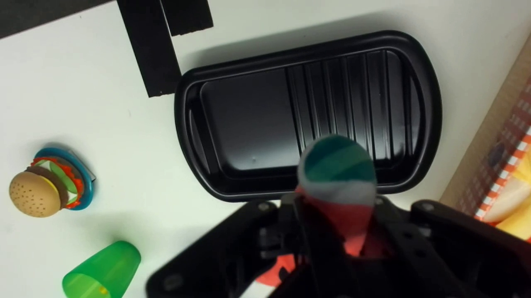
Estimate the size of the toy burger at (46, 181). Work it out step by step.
True size ≈ 8.2 cm
Edge pixels: (30, 165), (74, 210)
Apparent size = √((74 - 30)² + (210 - 165)²) = 63 px
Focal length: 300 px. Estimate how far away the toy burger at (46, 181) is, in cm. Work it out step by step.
Distance from the camera = focal length × true size / apparent size = 300 × 8.2 / 63 = 39.0 cm
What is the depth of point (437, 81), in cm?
25.5
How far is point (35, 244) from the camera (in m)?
0.518
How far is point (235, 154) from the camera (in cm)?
35.8
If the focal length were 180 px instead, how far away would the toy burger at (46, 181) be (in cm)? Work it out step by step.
Distance from the camera = focal length × true size / apparent size = 180 × 8.2 / 63 = 23.4 cm
